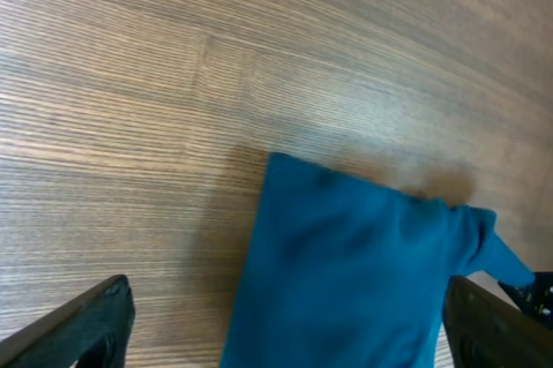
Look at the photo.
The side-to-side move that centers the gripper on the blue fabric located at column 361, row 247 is fifty-six millimetres right.
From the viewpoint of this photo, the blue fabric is three hundred millimetres away.
